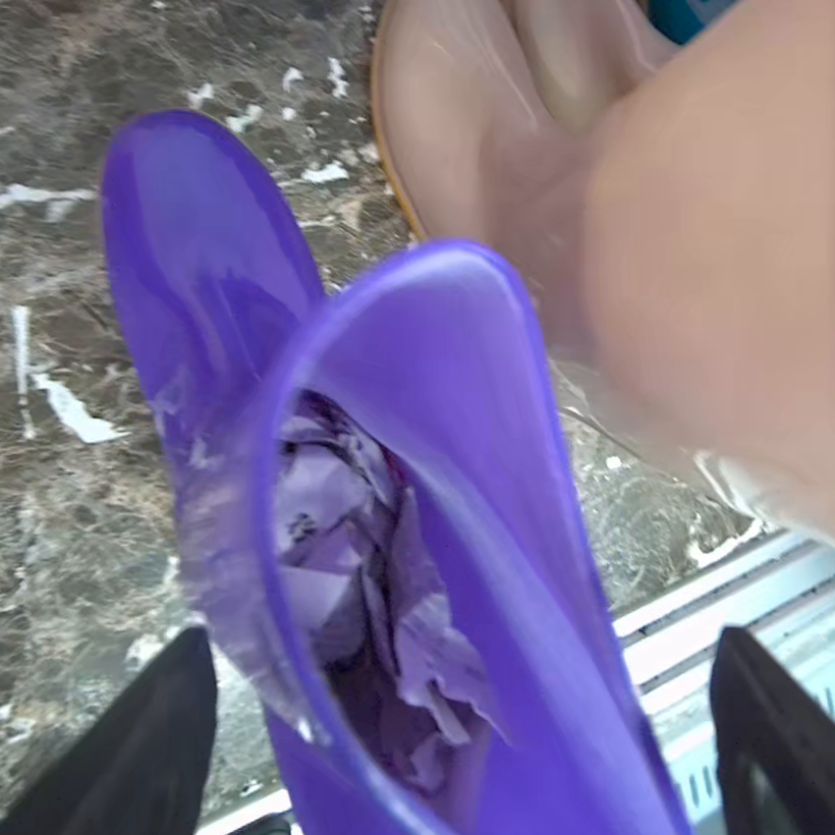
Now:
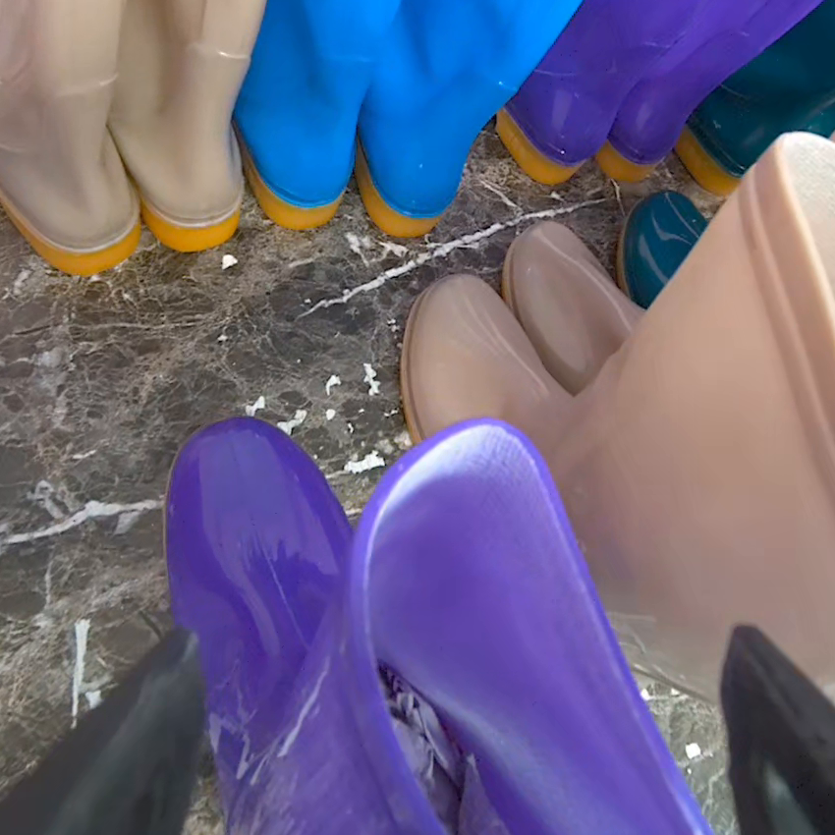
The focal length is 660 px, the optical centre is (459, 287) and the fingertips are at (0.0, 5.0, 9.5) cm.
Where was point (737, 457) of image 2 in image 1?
[752, 265]
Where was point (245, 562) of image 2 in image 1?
[190, 276]
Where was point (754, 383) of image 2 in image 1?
[801, 187]
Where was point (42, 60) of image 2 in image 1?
out of view
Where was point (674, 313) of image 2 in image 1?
[712, 66]
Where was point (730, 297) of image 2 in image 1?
[797, 64]
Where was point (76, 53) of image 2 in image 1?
out of view
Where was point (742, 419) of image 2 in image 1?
[771, 225]
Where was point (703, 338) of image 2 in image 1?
[747, 111]
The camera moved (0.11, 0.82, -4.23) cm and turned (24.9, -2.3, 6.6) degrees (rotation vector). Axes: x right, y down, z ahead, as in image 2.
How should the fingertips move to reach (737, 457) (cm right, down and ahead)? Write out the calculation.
Match in image 1: (752, 265)
Lens distortion: small
Corrected for the turn = (752, 265) rotated by (-24.9, 2.3, -6.6) degrees = (820, 528)
Parallax in x = 820 - 737 = 83 px
Pixels from centre = 820 - 459 = 361 px
Depth = (focal length * move right - pixels from centre * move ahead) / parallax = (660 * 0.11 - 361 * (-4.23)) / 83 = (72.6 - (-1527.03)) / 83 = 1599.63 / 83 = 19.3 cm
Right of the camera ~ 8.1 cm
Down from the camera ~ 4.7 cm
Offset = (right, down, depth) - fingertips = (8.1, 4.7, 19.3) - (0.0, 5.0, 9.5) = (8.1, -0.3, 9.8) cm
Is that point where the fingertips would close? no
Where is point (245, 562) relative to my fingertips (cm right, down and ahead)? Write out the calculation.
Match in image 1: (190, 276)
Lens distortion: small, but non-square pixels can throw off triangulation
Estimated depth ~ 29.7 cm
Right of the camera ~ -9.6 cm
Down from the camera ~ 11.6 cm
Offset = (right, down, depth) - fingertips = (-9.6, 11.6, 29.7) - (0.0, 5.0, 9.5) = (-9.6, 6.6, 20.2) cm
Is that point where the fingertips would close? no
